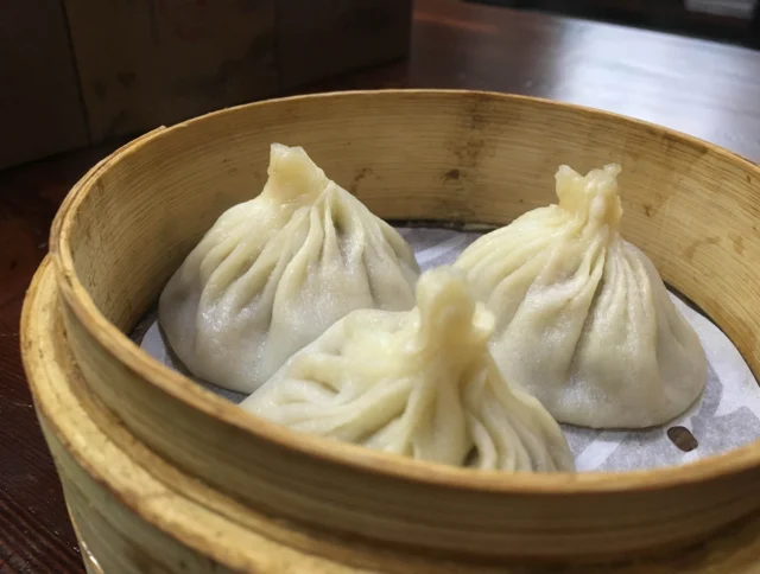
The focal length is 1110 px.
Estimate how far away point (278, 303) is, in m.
0.23
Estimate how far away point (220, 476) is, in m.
0.15
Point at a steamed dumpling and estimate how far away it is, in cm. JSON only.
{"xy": [417, 387], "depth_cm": 17.6}
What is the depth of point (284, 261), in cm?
23.2
